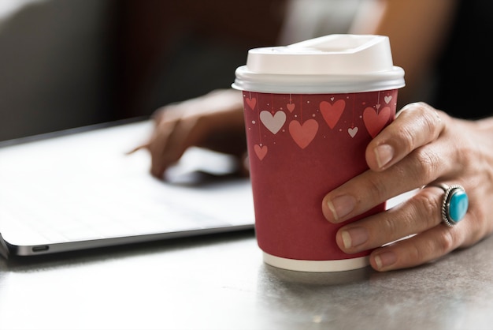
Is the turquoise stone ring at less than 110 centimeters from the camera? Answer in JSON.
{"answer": true}

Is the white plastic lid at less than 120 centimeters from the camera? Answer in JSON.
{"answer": true}

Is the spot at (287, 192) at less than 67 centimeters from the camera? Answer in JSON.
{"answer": true}

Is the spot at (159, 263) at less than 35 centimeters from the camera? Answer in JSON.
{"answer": false}

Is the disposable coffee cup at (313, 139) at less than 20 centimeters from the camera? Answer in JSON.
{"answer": false}

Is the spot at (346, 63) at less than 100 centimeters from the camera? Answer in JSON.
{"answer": true}

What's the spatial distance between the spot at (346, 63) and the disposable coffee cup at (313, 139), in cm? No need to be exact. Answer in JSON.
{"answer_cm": 4}

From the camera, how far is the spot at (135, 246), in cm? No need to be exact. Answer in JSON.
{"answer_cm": 58}

